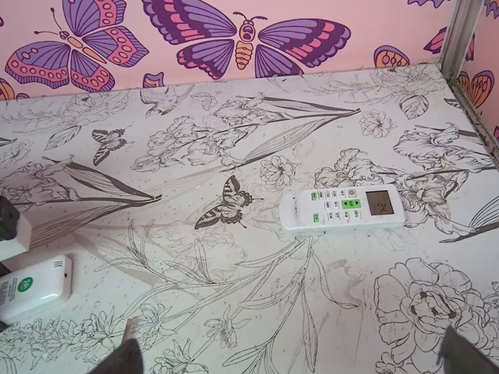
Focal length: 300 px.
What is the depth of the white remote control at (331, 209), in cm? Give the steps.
Actual size ≈ 14.6 cm
Endpoints: (280, 212), (402, 205)
Apparent size = sqrt((402 - 280)^2 + (212 - 205)^2) = 122 px
Distance = focal length * actual size / apparent size = 300 * 14.6 / 122 = 35.9 cm
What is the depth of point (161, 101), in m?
0.58
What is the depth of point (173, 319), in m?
0.32
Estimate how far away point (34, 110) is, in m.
0.60
